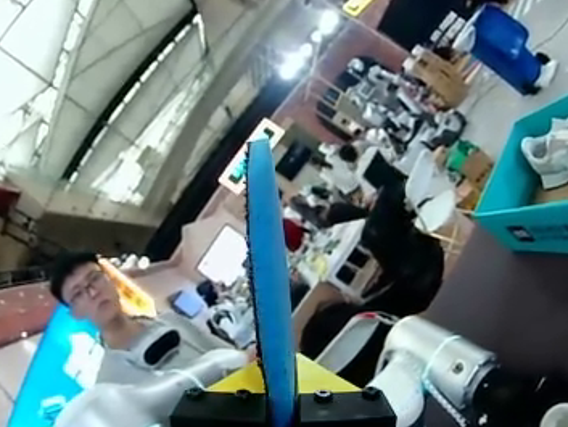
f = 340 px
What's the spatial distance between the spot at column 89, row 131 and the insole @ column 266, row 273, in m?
A string stretched from the spot at column 89, row 131 to the insole @ column 266, row 273 would measure 6.61 meters.
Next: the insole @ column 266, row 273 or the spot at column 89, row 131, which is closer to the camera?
Of the insole @ column 266, row 273 and the spot at column 89, row 131, the lower depth value goes to the insole @ column 266, row 273.
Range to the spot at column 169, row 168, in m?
As far as I can tell, the spot at column 169, row 168 is 7.05 meters from the camera.
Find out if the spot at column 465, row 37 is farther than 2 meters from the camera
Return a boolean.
true
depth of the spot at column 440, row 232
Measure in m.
The distance between the lens and the spot at column 440, row 232 is 2.00 meters.
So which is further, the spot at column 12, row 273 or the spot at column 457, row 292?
Depth comparison of the spot at column 12, row 273 and the spot at column 457, row 292: the farther is the spot at column 12, row 273.
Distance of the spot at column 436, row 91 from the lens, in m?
Measured from the camera, the spot at column 436, row 91 is 4.48 meters away.
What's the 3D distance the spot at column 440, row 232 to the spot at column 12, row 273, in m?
The estimated distance from the spot at column 12, row 273 to the spot at column 440, row 232 is 5.61 meters.
